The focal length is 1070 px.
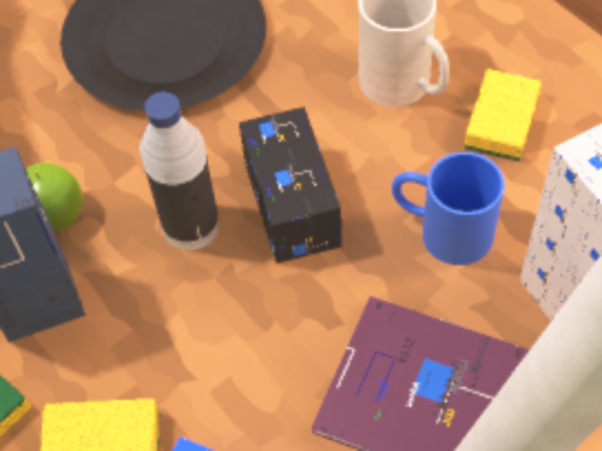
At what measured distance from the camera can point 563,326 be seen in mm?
524

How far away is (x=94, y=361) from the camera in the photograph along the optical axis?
3.353ft

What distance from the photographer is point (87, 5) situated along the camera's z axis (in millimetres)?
1265

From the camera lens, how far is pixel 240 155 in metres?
1.152

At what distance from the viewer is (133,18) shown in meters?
1.263

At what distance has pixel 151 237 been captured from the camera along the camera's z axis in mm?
1098

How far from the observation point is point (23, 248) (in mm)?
933

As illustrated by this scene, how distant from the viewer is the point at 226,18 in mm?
1253

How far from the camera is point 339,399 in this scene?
97.4 cm
